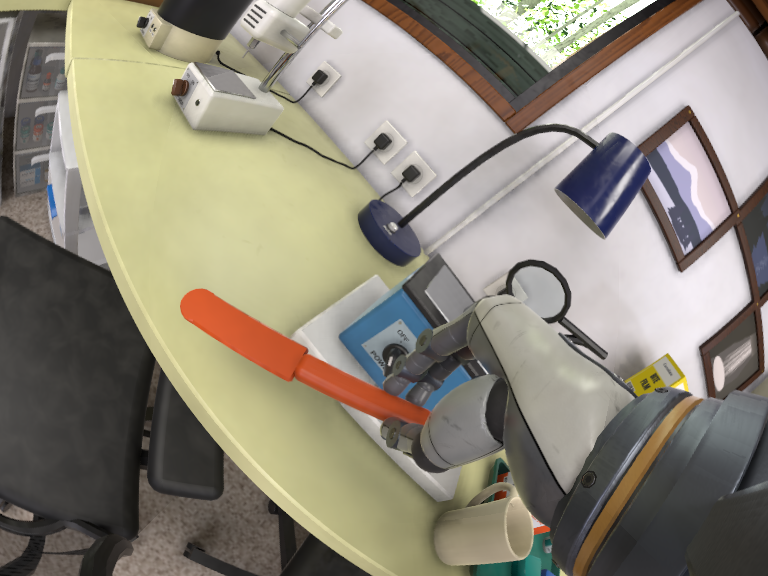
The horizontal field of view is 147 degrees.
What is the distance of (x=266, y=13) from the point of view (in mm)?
268

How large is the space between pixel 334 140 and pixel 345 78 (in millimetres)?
182

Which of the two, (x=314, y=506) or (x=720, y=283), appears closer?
(x=314, y=506)

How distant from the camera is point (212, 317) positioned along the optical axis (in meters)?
0.17

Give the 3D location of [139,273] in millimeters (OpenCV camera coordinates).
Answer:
(-216, -13, 203)

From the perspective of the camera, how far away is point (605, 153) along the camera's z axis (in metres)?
0.35

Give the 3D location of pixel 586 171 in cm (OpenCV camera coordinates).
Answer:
(31.7, -18.2, 37.0)

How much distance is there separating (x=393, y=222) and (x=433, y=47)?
46.0cm

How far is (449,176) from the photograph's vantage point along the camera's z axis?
666 millimetres

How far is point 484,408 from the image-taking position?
88mm

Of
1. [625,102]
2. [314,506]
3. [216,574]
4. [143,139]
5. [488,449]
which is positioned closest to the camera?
[488,449]

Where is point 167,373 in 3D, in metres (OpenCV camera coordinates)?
(-0.190, 0.075, 0.208)

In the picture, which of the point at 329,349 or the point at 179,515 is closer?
the point at 329,349

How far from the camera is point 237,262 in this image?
0.986 ft

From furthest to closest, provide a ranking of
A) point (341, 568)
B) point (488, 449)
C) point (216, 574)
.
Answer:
point (216, 574) → point (341, 568) → point (488, 449)

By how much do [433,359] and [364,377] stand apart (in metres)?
0.16

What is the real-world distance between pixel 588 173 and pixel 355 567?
836 mm

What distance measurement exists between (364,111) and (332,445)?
74.3 cm

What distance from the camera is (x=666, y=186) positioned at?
45.1cm

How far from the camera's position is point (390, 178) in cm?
72.1

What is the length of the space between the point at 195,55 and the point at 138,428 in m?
0.74

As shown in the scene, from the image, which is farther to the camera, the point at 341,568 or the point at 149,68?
the point at 341,568

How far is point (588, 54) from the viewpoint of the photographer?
1.613 feet
